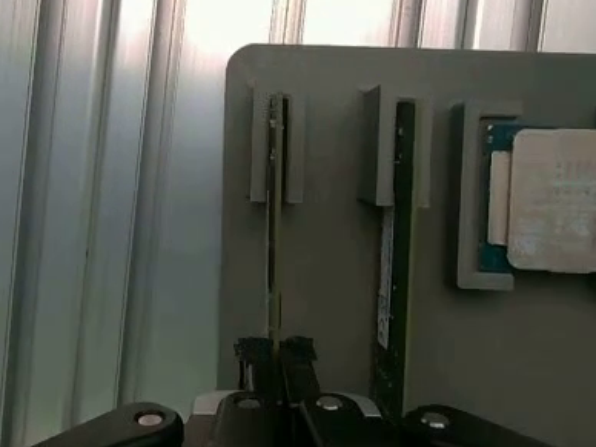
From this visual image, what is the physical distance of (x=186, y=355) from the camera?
0.204 metres

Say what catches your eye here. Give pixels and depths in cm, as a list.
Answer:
- ram [275,212]: 18.3 cm

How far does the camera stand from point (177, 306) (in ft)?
0.663

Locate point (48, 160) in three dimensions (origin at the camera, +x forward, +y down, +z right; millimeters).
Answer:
(194, -21, -83)

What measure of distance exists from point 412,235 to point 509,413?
76 mm

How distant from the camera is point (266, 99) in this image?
17.4cm

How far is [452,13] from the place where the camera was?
7.90 inches

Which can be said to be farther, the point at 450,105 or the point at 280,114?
the point at 450,105

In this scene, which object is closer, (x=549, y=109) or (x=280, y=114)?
(x=280, y=114)

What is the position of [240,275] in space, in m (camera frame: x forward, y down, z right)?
(0.197, 0.017, -0.019)

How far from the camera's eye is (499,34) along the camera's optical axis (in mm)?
202

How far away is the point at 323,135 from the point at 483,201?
53 millimetres

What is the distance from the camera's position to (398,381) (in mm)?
182

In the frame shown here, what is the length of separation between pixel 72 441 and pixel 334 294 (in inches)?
4.63

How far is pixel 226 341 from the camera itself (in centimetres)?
19.9

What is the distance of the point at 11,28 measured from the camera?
18.8 cm

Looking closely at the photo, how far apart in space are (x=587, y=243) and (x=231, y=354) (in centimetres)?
11.5
